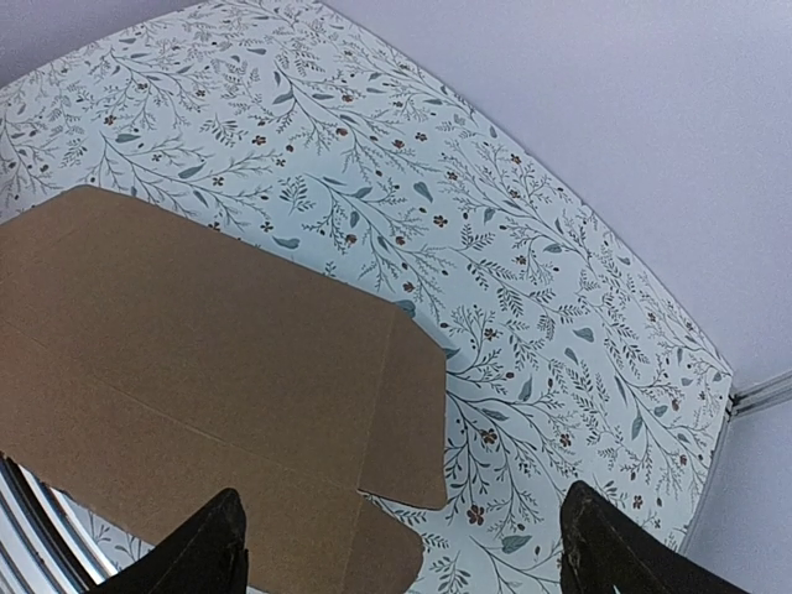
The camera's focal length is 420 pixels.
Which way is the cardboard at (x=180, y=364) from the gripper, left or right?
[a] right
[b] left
[b]
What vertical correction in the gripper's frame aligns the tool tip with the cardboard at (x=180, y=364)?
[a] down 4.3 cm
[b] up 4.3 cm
[a]
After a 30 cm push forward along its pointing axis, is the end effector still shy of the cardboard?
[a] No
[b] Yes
[a]
